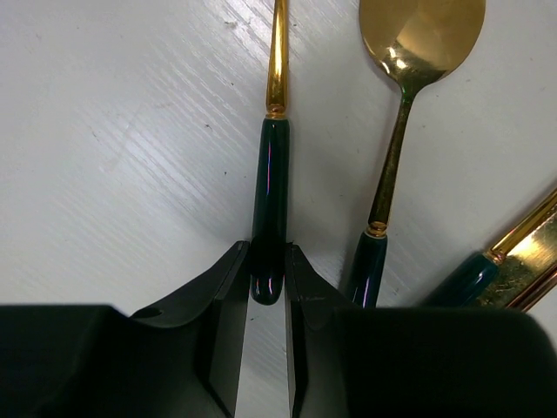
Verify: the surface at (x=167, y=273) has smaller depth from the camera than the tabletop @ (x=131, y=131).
No.
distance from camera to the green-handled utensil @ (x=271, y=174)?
It's roughly 13.2 centimeters from the lens.
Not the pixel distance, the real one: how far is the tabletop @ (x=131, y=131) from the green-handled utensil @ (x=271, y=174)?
Roughly 5.9 centimeters in a straight line.
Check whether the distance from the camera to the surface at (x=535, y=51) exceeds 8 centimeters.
Yes.
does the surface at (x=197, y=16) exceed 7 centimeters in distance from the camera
Yes.
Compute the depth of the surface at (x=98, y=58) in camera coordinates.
It's 12.8 centimeters away.
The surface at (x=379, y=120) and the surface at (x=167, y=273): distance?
Just about 11.3 centimeters.
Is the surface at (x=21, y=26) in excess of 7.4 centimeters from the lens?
Yes.
